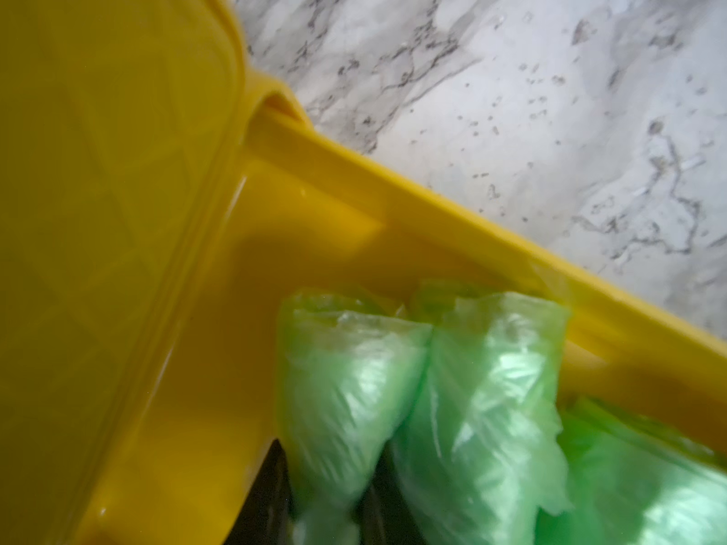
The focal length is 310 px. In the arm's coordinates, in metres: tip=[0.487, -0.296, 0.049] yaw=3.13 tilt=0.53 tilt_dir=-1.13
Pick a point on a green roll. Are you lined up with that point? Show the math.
Green roll: at (331, 401)
Where the gripper would land: (318, 450)
Error right in the picture ≈ 0.009 m
Error up in the picture ≈ 0.023 m
Picture right, in the arm's axes = (cos(yaw), sin(yaw)) = (cos(3.13), sin(3.13)) = (-1.000, 0.012)
Picture up, in the arm's axes = (-sin(yaw), cos(yaw)) = (-0.012, -1.000)
Move = error right × picture right + error up × picture up = 0.009 × (-1.000, 0.012) + 0.023 × (-0.012, -1.000) = (-0.009, -0.023) m
Target = tip + move = (0.487, -0.296) + (-0.009, -0.023) = (0.478, -0.319) m
Length of the move = √((-0.009)² + (-0.023)²) = 0.025 m
Lined up (within 0.02 m)? 0.025 ≥ 0.02, so no
